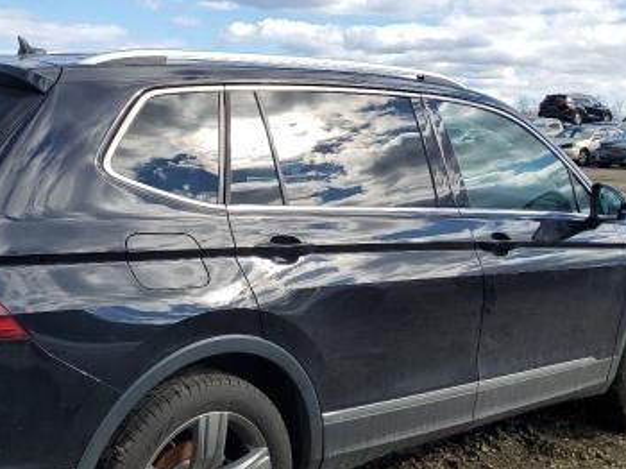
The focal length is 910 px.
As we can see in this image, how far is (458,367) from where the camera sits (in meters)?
3.78

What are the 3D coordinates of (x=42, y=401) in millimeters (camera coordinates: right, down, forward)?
(-752, 463, 2451)

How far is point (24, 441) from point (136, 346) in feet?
1.38

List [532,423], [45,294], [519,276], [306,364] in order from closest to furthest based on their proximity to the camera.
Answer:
1. [45,294]
2. [306,364]
3. [519,276]
4. [532,423]

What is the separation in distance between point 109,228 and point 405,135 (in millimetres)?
1510

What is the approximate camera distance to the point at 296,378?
311cm

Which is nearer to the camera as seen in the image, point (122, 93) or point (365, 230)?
point (122, 93)

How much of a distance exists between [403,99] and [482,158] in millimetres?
503

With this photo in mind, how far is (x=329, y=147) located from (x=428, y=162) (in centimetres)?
55

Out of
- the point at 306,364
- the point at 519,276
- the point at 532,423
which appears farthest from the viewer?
the point at 532,423

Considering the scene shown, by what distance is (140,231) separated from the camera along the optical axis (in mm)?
2744

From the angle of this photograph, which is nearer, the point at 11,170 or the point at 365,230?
the point at 11,170

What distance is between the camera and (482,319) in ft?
12.6

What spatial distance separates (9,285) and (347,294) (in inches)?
50.1

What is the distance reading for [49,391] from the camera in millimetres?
2463

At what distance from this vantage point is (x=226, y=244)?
9.68ft

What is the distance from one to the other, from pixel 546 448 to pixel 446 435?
1.09 metres

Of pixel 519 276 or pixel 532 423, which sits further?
pixel 532 423

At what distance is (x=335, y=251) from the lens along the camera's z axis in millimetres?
3275

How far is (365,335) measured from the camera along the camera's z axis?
132 inches

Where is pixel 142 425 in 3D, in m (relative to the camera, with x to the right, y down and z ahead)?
(-0.51, 0.57, 2.68)

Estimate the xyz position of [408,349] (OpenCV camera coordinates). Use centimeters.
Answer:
(36, 44, 354)

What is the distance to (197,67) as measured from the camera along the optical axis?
316cm
